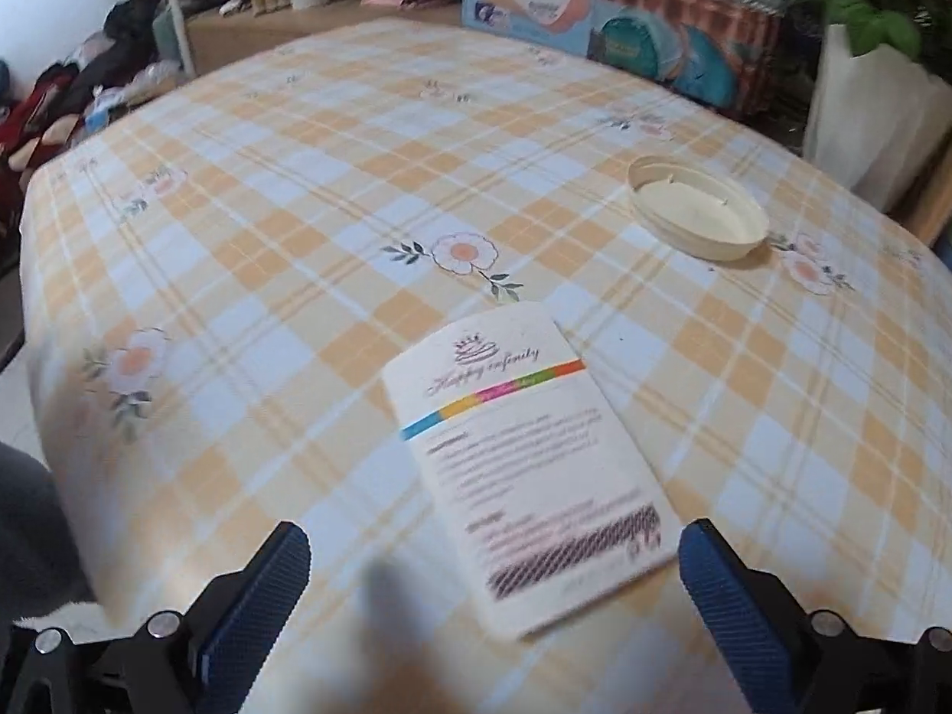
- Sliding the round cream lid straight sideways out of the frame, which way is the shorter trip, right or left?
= right
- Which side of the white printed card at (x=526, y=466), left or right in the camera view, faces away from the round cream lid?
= left
